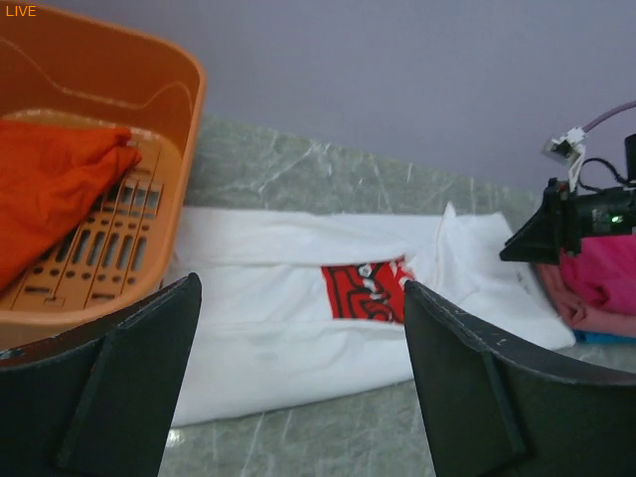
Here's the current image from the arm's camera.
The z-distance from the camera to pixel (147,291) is 29.9 cm.
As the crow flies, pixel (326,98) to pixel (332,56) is 7.7 cm.
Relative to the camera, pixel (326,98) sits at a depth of 67.5 cm.
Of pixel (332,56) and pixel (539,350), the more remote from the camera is pixel (332,56).
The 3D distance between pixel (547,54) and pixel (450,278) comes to 39.6 cm.
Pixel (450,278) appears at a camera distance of 63.5 cm.
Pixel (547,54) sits 62.2 cm from the camera.
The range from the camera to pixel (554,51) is 62.0 cm.
